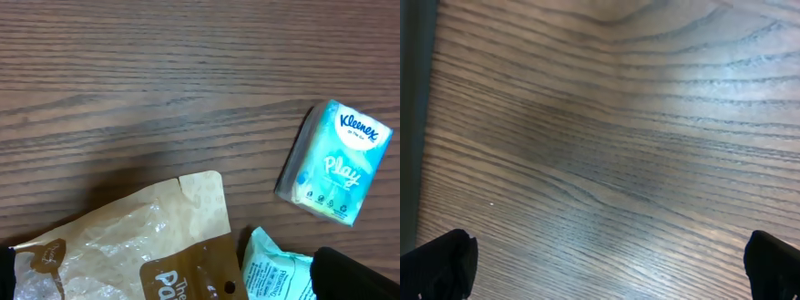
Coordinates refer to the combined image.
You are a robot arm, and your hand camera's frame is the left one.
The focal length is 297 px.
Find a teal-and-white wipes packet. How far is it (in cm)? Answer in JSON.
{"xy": [274, 282], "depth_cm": 19.2}
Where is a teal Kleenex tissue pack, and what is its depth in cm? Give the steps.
Location: (335, 163)
Endpoints: (310, 211), (355, 110)
Size in pixels = sqrt((355 - 310)^2 + (211 - 110)^2) = 111 px
Real size: about 7.4 cm
Distance from the camera = focal length * real size / size in pixels = 297 * 7.4 / 111 = 19.8 cm
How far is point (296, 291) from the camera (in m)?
0.193
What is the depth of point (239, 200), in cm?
21.9
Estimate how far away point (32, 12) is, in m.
0.209
